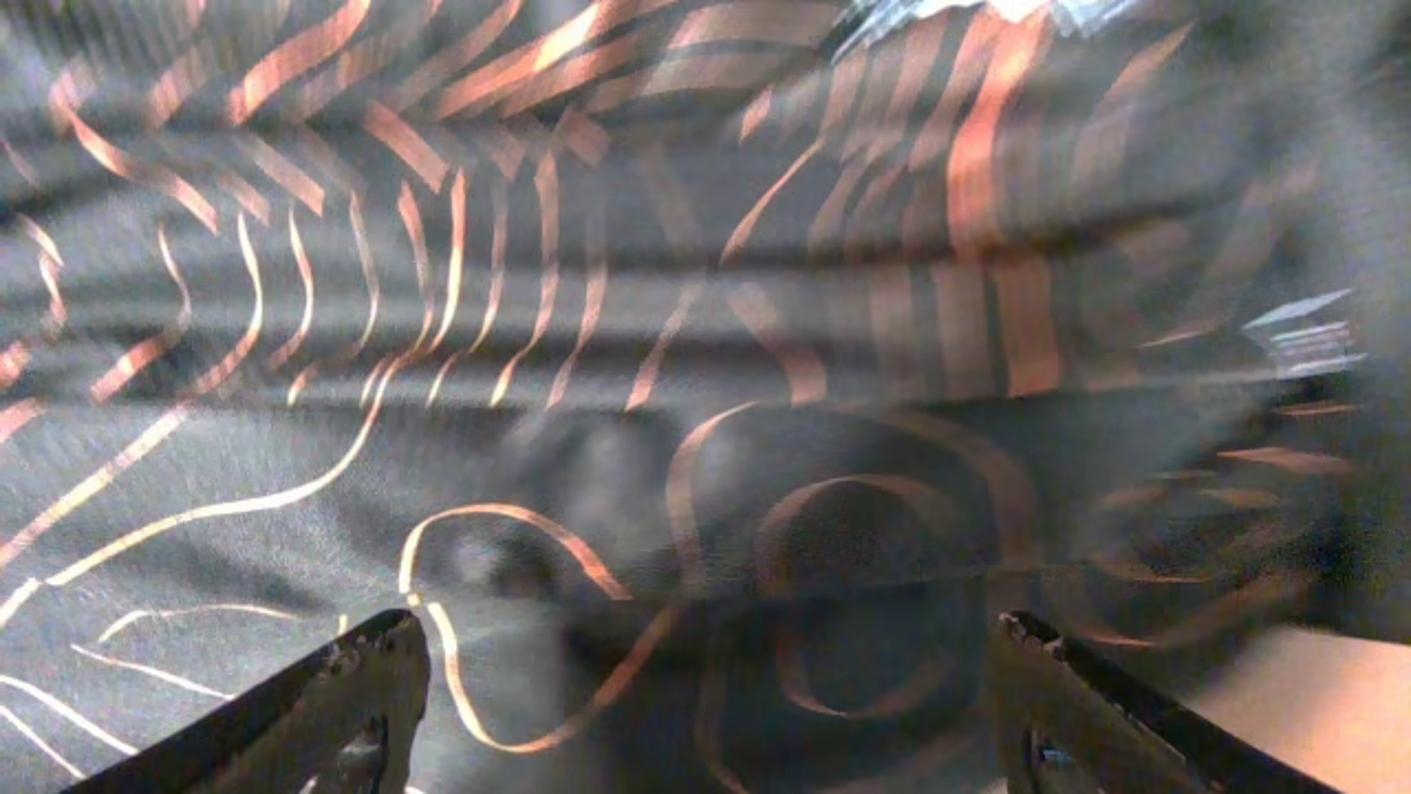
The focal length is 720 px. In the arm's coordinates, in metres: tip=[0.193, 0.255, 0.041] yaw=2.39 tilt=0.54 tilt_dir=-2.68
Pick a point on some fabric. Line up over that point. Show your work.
Fabric: at (605, 331)
Going straight down, the gripper lands at: (670, 599)
Error right in the picture ≈ -0.013 m
Error up in the picture ≈ 0.046 m
Picture right, in the arm's axes = (cos(yaw), sin(yaw)) = (cos(2.39), sin(2.39)) = (-0.731, 0.683)
Picture up, in the arm's axes = (-sin(yaw), cos(yaw)) = (-0.683, -0.731)
Move = error right × picture right + error up × picture up = -0.013 × (-0.731, 0.683) + 0.046 × (-0.683, -0.731) = (-0.022, -0.043) m
Target = tip + move = (0.193, 0.255) + (-0.022, -0.043) = (0.171, 0.212) m
Length of the move = √((-0.022)² + (-0.043)²) = 0.048 m
Lined up before moving (within 0.02 m)? 0.048 ≥ 0.02, so no
